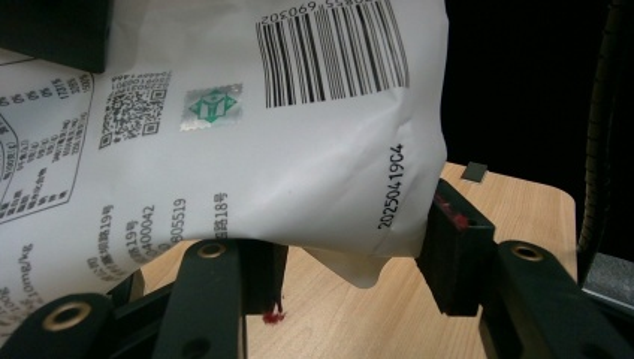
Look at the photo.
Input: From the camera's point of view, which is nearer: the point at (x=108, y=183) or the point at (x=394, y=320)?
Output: the point at (x=108, y=183)
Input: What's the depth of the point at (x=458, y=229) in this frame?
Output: approximately 67 millimeters
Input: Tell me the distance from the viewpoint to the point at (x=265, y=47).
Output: approximately 72 millimeters
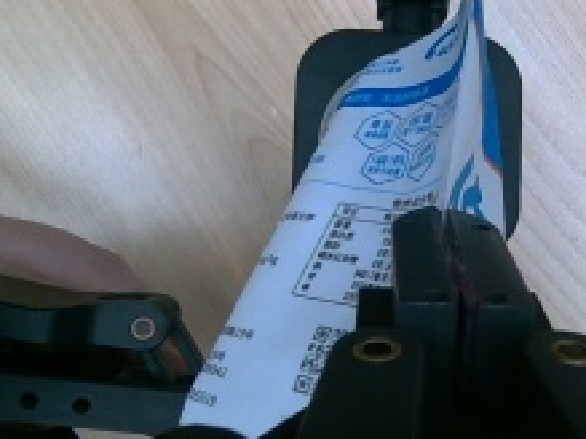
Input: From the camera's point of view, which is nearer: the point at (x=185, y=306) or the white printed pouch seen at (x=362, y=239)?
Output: the white printed pouch seen at (x=362, y=239)
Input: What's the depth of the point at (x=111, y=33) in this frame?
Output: approximately 284 millimeters
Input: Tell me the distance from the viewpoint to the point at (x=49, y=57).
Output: approximately 286 millimeters
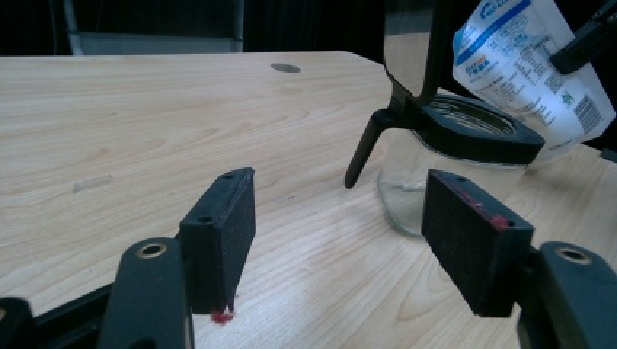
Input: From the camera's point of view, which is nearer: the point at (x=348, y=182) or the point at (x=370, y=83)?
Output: the point at (x=348, y=182)
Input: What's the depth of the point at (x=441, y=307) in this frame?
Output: approximately 172 millimeters
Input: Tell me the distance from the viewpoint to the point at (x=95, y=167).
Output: approximately 216 millimeters
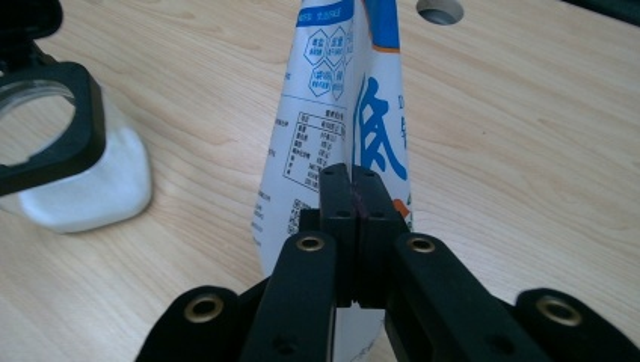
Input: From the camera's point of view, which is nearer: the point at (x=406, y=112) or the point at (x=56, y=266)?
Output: the point at (x=56, y=266)
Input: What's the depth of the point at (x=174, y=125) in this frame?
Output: approximately 270 millimeters
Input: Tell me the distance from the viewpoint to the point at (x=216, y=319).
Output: approximately 56 millimeters
